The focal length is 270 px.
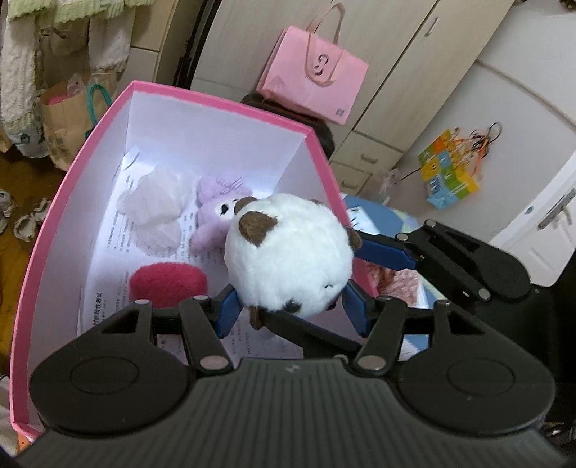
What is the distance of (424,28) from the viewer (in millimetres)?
735

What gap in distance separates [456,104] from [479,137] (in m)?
0.28

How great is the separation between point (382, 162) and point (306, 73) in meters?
0.67

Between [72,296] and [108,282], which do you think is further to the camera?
[108,282]

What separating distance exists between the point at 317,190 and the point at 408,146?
45.63 inches

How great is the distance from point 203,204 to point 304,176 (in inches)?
4.22

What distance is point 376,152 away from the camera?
1.21 metres

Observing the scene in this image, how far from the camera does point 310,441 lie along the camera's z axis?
0.04 meters

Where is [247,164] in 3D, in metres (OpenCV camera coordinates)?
(-0.050, -0.067, 0.305)

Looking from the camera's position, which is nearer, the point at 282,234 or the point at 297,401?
the point at 297,401

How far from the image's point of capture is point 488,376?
1.71 inches

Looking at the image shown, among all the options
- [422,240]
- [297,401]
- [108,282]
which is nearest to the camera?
[297,401]

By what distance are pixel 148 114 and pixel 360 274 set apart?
24.9 centimetres

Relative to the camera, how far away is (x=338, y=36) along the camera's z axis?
77.0 cm

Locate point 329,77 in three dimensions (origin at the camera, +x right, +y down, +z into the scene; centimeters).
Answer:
(13.0, -48.0, 79.1)

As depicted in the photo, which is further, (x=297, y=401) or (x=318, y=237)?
(x=318, y=237)

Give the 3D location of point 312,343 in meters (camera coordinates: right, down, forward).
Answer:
(0.009, 0.050, 0.103)

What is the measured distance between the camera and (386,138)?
45.54 inches

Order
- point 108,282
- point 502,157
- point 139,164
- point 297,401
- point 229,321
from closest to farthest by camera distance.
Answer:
point 297,401 < point 229,321 < point 108,282 < point 139,164 < point 502,157

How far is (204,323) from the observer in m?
0.08

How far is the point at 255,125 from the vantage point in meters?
0.27

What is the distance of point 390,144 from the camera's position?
1.18m

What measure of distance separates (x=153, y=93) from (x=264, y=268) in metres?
0.21
